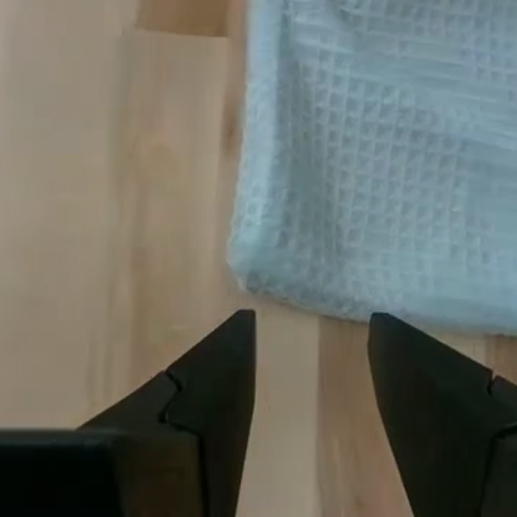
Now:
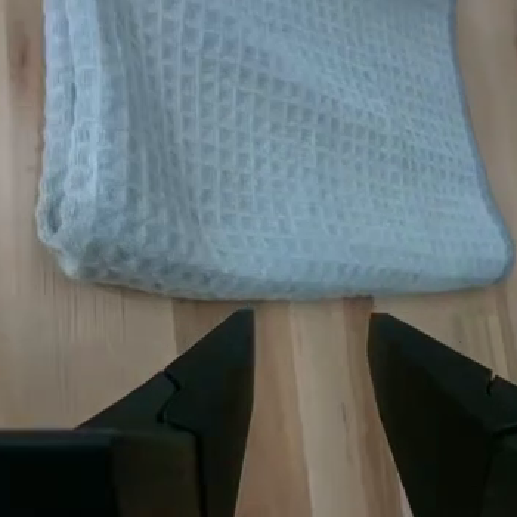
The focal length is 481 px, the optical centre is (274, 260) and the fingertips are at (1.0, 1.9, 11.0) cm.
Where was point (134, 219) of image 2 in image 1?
[284, 254]
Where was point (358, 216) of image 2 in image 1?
[506, 259]
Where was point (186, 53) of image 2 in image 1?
[349, 119]
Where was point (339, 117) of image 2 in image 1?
[498, 163]
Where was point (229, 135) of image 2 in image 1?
[381, 184]
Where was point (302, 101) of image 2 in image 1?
[457, 150]
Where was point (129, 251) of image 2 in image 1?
[278, 278]
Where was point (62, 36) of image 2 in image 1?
[254, 117]
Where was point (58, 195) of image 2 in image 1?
[238, 234]
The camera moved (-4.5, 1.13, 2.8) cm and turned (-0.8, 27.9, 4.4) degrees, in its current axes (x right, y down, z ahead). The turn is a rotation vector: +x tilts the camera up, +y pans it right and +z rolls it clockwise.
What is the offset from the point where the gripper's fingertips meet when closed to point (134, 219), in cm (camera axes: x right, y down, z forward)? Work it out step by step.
Same point in image 1: (284, 254)
Lens distortion: small
Without the rotation = (284, 254) rotated by (0.8, -27.9, -4.4) degrees = (31, 255)
Parallax in x = 31 - 134 = -103 px
Pixels from centre = 31 - 274 = -243 px
Depth = (focal length * move right - pixels from centre * move ahead) / parallax = (481 * (-4.5) - (-243) * 2.8) / (-103) = (-2164.5 - (-680.4)) / (-103) = -1484.1 / (-103) = 14.4 cm
Right of the camera = (x - centre x) * depth / focal length = (134 - 274) * 14.4 / 481 = -4.2 cm
Down from the camera = (y - centre y) * depth / focal length = (219 - 260) * 14.4 / 481 = -1.2 cm
From the fingertips = (right, down, depth) - fingertips = (-4.2, -1.2, 14.4) - (1.0, 1.9, 11.0) = (-5.2, -3.1, 3.4) cm
Between the fingers? no
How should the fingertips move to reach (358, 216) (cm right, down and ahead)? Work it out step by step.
Same point in image 1: (506, 259)
Lens distortion: small
Without the rotation = (506, 259) rotated by (0.8, -27.9, -4.4) degrees = (255, 245)
Parallax in x = 255 - 358 = -103 px
Pixels from centre = 255 - 274 = -19 px
Depth = (focal length * move right - pixels from centre * move ahead) / parallax = (481 * (-4.5) - (-19) * 2.8) / (-103) = (-2164.5 - (-53.2)) / (-103) = -2111.3 / (-103) = 20.5 cm
Right of the camera = (x - centre x) * depth / focal length = (358 - 274) * 20.5 / 481 = 3.6 cm
Down from the camera = (y - centre y) * depth / focal length = (216 - 260) * 20.5 / 481 = -1.9 cm
From the fingertips = (right, down, depth) - fingertips = (3.6, -1.9, 20.5) - (1.0, 1.9, 11.0) = (2.6, -3.8, 9.5) cm
Between the fingers? no
